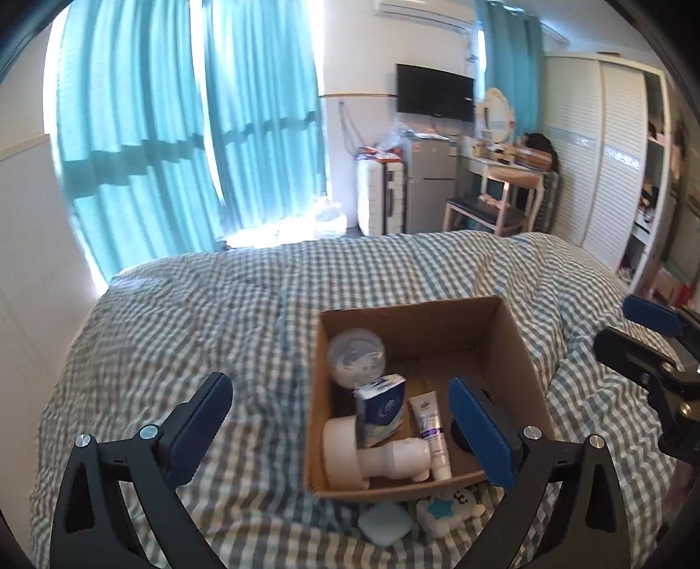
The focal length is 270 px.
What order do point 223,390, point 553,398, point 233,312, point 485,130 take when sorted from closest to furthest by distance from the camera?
point 223,390 → point 553,398 → point 233,312 → point 485,130

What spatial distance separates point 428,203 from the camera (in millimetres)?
1855

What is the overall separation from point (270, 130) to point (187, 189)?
0.903 metres

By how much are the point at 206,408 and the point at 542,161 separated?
8.734 feet

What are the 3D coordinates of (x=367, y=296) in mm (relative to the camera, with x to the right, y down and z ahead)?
(47, -6, 459)

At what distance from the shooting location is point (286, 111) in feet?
5.709

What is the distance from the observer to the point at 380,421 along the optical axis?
0.824 feet

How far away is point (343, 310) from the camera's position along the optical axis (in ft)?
0.947

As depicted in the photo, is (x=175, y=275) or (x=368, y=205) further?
(x=368, y=205)

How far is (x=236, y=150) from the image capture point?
1843 millimetres

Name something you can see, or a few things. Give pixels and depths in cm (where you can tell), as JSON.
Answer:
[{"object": "open cardboard box", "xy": [429, 324], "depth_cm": 30.7}, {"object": "white bottle", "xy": [376, 457], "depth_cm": 24.0}, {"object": "clear round jar", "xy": [357, 356]}, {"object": "teal square case", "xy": [384, 522], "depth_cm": 19.8}, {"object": "white tube", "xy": [431, 433], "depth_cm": 26.6}, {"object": "blue-and-white carton", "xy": [379, 413], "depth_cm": 24.8}]

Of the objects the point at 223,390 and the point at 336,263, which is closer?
the point at 223,390

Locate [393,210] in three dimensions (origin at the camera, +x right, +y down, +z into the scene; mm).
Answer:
(387, -648, 1853)

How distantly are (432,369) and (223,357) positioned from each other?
297mm

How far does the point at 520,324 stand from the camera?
37.5 cm

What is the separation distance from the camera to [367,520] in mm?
203

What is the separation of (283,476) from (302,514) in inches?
1.94

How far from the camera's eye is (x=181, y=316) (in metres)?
0.413
